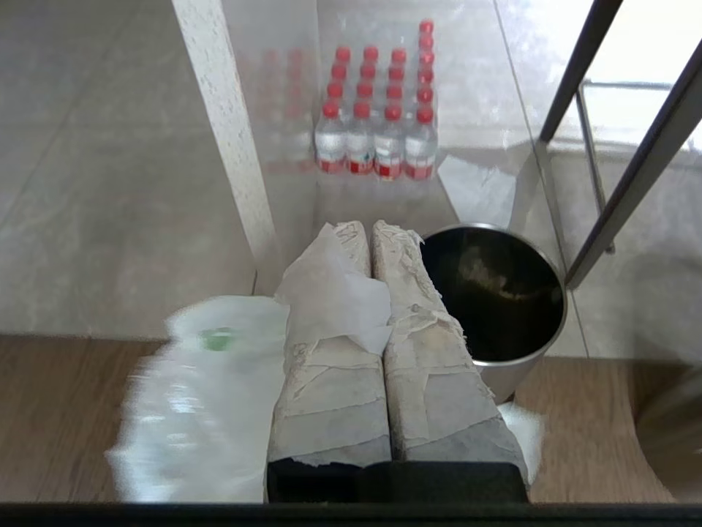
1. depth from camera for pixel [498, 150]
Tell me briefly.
From the lens, pixel [498, 150] is about 116.4 centimetres away.
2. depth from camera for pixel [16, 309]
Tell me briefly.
From the lens, pixel [16, 309] is about 90.0 centimetres away.
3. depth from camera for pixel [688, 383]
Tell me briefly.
From the lens, pixel [688, 383] is about 72.1 centimetres away.
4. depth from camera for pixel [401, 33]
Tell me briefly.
From the lens, pixel [401, 33] is about 110.6 centimetres away.
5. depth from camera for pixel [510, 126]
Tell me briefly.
From the lens, pixel [510, 126] is about 121.7 centimetres away.
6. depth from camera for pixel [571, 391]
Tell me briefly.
From the lens, pixel [571, 391] is about 82.4 centimetres away.
